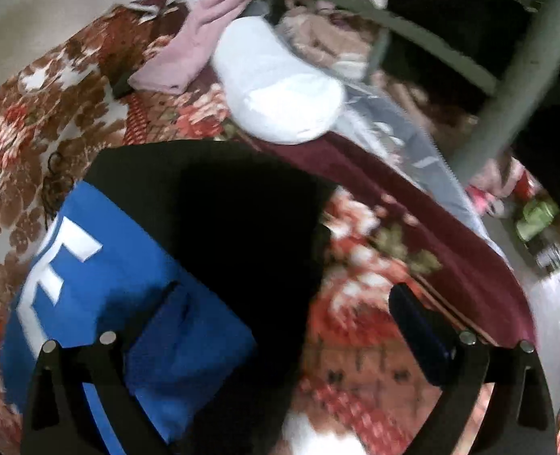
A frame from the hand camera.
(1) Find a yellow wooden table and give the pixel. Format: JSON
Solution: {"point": null}
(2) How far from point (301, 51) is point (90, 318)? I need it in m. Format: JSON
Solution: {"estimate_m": 0.478}
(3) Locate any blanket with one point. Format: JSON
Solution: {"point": [370, 360]}
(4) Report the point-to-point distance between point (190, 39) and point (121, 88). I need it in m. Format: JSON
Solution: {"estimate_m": 0.189}
